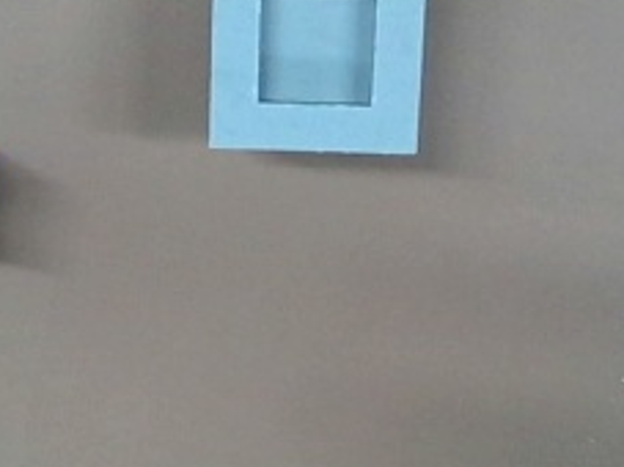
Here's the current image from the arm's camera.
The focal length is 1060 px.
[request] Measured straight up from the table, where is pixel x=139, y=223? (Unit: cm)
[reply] 0.0 centimetres
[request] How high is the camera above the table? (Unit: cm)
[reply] 53.7 centimetres
